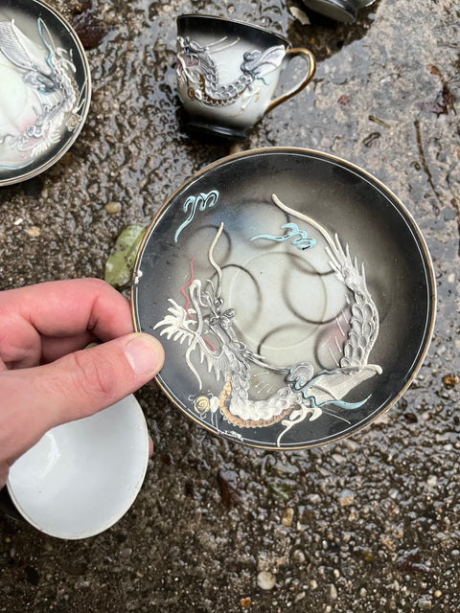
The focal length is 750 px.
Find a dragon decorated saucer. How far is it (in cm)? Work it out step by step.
Pixel: (284, 297)
Edges: (195, 176), (376, 418)
Apparent size = sqrt((376 - 195)^2 + (418 - 176)^2) = 302 px
Real size ≈ 15.1 cm
Depth = focal length * real size / apparent size = 750 * 15.1 / 302 = 37.5 cm
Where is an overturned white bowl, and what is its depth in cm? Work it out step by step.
Pixel: (83, 473)
Edges: (26, 519), (145, 420)
Apparent size = sqrt((145 - 26)^2 + (519 - 420)^2) = 155 px
Real size ≈ 7.7 cm
Depth = focal length * real size / apparent size = 750 * 7.7 / 155 = 37.3 cm
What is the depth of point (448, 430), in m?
0.414
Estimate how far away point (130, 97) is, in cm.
41.3
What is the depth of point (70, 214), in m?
0.414
